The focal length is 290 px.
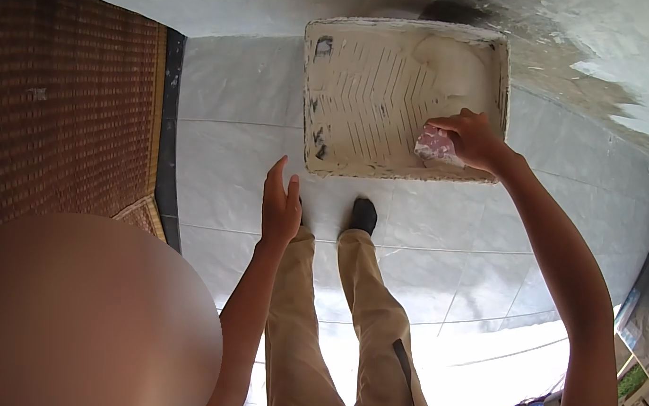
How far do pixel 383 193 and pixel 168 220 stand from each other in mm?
882

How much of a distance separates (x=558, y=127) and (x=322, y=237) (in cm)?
112.5

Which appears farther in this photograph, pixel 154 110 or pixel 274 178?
pixel 154 110

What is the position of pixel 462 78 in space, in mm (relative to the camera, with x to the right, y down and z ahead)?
(253, -234, 460)

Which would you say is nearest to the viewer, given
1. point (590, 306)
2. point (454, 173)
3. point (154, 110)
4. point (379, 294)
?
point (590, 306)

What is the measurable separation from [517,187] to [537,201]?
33 millimetres

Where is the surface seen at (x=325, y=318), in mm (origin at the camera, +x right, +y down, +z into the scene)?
(-2, 495, 1181)

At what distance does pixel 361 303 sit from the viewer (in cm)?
79.1

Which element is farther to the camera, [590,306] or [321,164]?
[321,164]

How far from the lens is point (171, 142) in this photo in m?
0.988

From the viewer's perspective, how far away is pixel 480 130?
36.1 centimetres

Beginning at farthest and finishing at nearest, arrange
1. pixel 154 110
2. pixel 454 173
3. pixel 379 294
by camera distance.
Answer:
pixel 154 110, pixel 379 294, pixel 454 173

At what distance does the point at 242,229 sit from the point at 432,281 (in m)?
0.801

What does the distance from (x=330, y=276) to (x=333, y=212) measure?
281 millimetres

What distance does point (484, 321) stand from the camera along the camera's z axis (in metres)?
1.238

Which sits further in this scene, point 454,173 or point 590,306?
point 454,173

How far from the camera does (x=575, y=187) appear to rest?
0.979 metres

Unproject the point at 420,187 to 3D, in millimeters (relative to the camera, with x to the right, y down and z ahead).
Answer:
(345, -57, 1009)

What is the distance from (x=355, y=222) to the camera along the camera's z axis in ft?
3.386

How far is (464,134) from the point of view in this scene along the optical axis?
38.1 cm

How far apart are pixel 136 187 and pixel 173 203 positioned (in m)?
0.176

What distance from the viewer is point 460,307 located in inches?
47.37

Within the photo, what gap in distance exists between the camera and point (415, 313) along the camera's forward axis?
3.896 feet
